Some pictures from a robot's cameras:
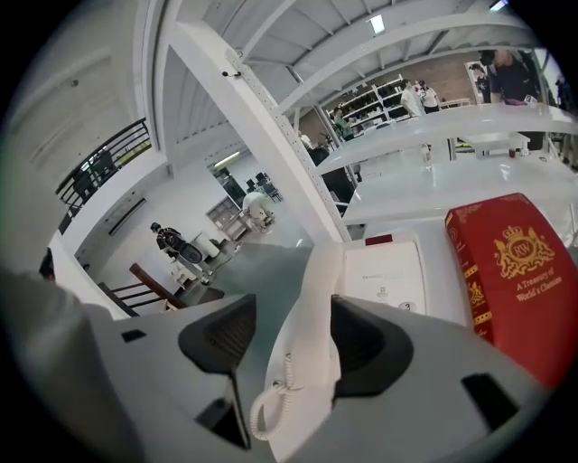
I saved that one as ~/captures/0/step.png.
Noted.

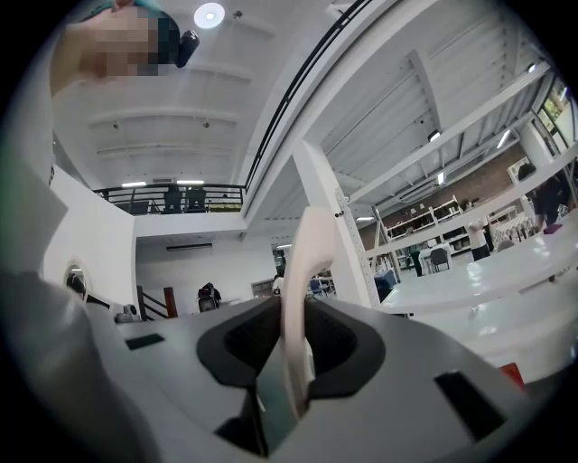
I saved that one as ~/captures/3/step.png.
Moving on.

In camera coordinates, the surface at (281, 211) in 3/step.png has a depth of 3.36 m.
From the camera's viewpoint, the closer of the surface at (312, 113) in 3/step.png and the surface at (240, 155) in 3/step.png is the surface at (312, 113) in 3/step.png.
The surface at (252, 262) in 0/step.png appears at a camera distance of 2.18 m.
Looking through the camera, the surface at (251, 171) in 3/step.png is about 3.19 m away.
